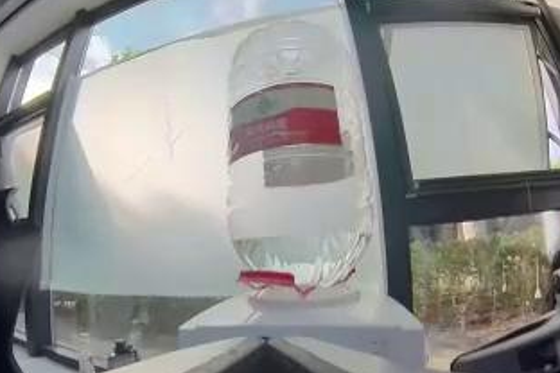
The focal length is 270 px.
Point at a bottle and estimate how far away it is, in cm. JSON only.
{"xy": [300, 203], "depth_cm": 35.8}
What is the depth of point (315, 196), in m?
0.357
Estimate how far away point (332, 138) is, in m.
0.365
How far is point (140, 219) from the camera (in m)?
1.105
